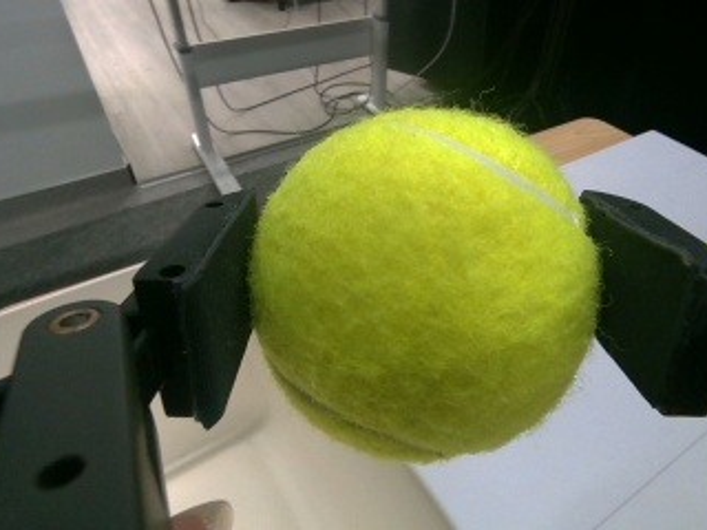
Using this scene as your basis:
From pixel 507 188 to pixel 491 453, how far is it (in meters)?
0.287

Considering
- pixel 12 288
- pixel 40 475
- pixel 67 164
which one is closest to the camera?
pixel 40 475

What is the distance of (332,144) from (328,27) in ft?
6.359

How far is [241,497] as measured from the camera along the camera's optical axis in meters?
0.288

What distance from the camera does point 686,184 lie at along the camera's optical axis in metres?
0.544

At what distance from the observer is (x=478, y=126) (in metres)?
0.071

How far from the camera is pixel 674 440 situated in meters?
0.312

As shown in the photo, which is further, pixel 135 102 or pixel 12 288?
pixel 135 102

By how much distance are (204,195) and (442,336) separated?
172.8 centimetres

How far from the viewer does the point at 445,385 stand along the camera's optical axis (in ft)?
0.212

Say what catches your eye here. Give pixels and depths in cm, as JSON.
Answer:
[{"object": "tennis ball", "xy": [425, 283], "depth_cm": 6.2}]

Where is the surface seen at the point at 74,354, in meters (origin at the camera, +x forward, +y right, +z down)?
(0.067, -0.037, 0.012)

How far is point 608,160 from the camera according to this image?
581mm

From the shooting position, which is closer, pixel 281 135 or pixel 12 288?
pixel 12 288

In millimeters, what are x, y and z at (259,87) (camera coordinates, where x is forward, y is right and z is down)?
(2369, -453, -867)

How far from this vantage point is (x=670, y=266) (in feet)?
0.240

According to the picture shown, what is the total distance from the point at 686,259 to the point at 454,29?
2.016m

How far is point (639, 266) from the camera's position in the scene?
80mm
